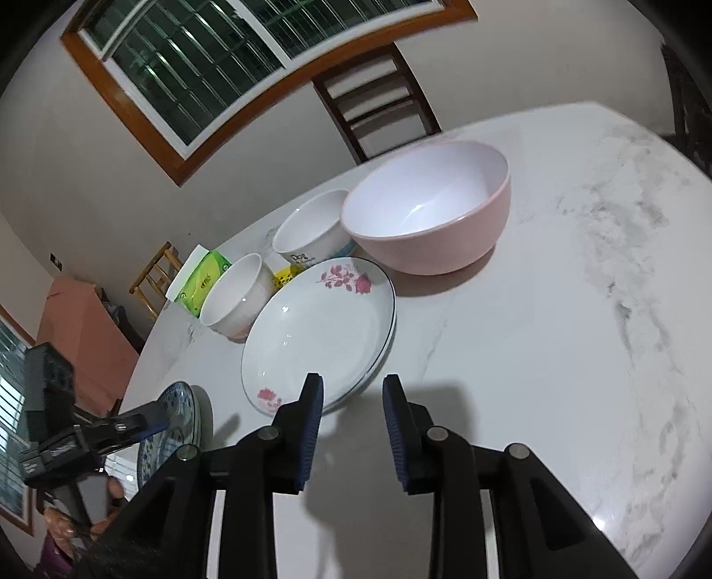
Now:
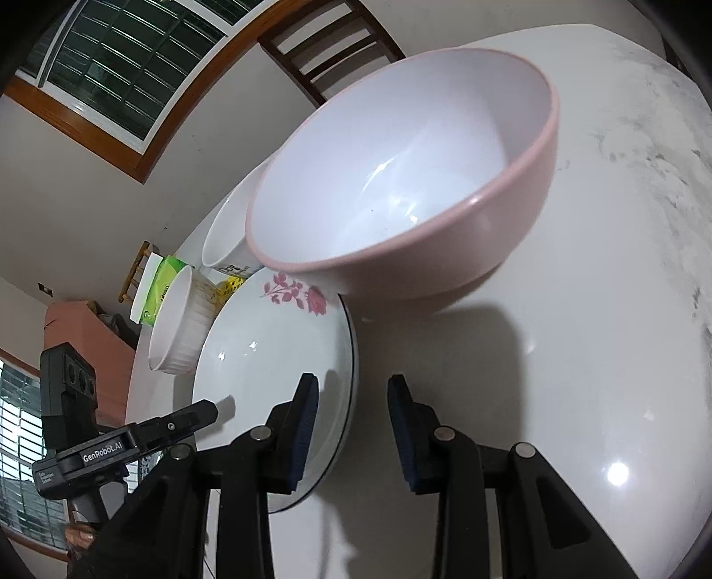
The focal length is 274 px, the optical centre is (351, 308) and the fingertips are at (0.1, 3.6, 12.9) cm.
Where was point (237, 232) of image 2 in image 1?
[314, 227]
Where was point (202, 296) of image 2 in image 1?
[267, 275]
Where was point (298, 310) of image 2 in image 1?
[347, 292]
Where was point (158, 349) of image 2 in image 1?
[211, 314]
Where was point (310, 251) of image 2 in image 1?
[380, 232]
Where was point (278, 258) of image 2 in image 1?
[362, 233]
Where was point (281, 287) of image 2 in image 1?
[336, 276]
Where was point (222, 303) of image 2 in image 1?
[282, 285]
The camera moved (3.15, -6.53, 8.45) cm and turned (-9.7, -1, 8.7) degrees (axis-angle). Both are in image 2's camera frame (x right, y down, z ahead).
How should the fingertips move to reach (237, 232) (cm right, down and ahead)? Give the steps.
Same point in image 1: (314, 227)
Lens distortion: too large to triangulate
Depth by eye: about 25.3 cm
Right of the camera: about -11.5 cm
Down from the camera: about -7.6 cm
From the fingertips = (right, down, depth) - fingertips = (-11.5, -7.6, 25.3) - (0.1, 3.6, 12.9) = (-11.6, -11.2, 12.4) cm
Between the fingers? no
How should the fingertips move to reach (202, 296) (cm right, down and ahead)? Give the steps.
Same point in image 1: (267, 275)
Lens distortion: too large to triangulate
Depth by eye: about 22.0 cm
Right of the camera: about -13.4 cm
Down from the camera: about -1.1 cm
From the fingertips = (right, down, depth) - fingertips = (-13.4, -1.1, 22.0) - (0.1, 3.6, 12.9) = (-13.5, -4.7, 9.1) cm
Between the fingers? no
